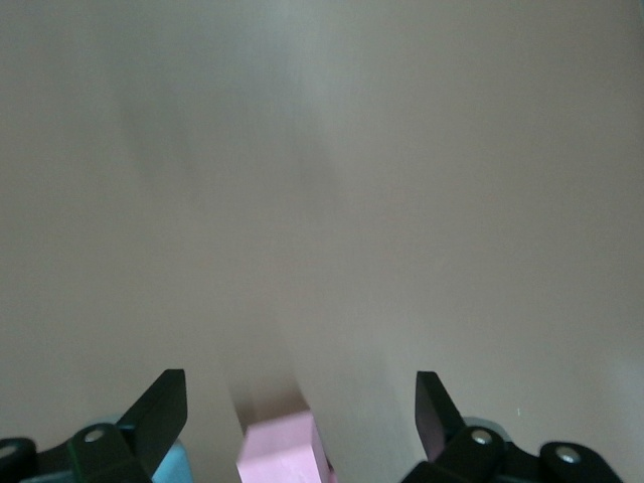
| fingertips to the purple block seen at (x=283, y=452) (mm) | 176 |
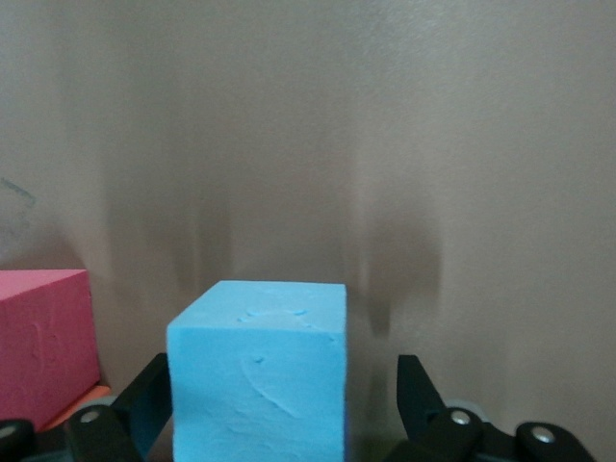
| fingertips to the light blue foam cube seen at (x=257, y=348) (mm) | 58 |
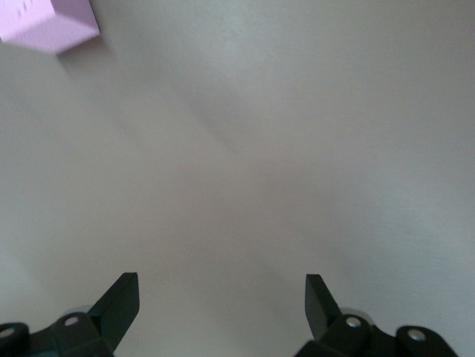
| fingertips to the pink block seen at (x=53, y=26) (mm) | 275 |
